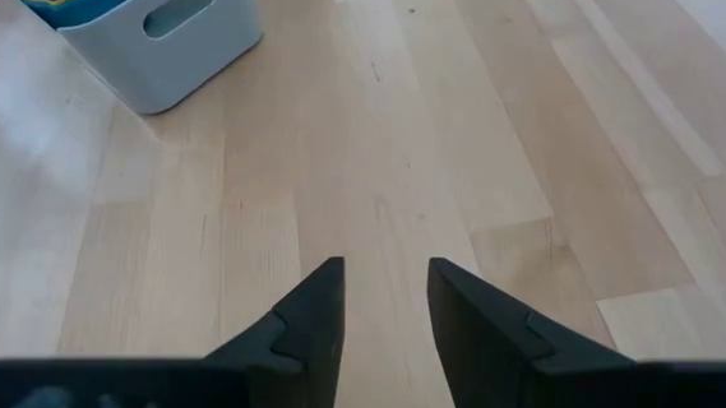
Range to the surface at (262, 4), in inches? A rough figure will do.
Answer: The surface at (262, 4) lies at roughly 14 inches from the camera.
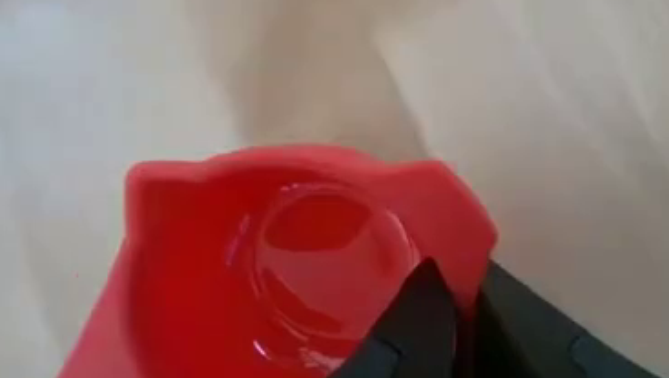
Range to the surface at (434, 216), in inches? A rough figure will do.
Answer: The surface at (434, 216) lies at roughly 4 inches from the camera.
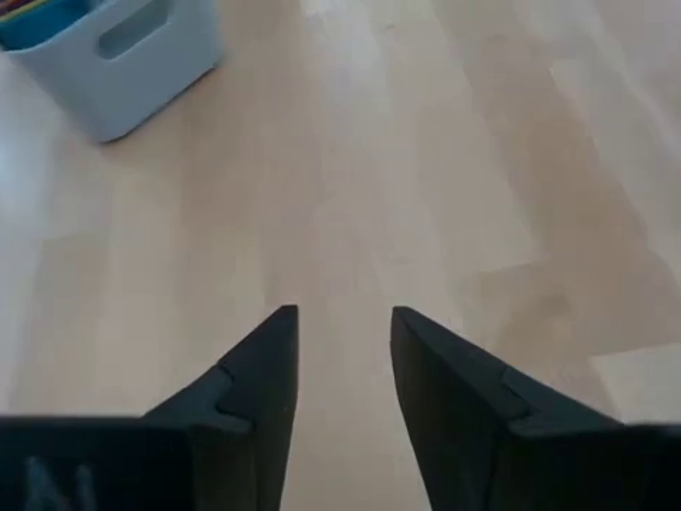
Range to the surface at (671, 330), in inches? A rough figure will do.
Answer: The surface at (671, 330) lies at roughly 8 inches from the camera.
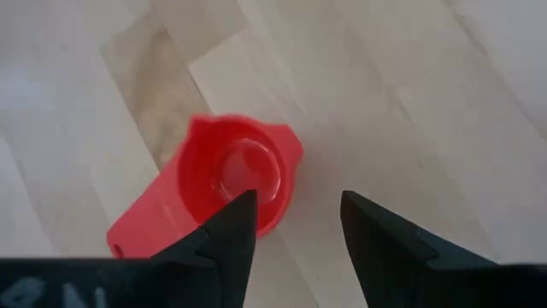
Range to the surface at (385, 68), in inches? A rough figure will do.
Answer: The surface at (385, 68) lies at roughly 6 inches from the camera.
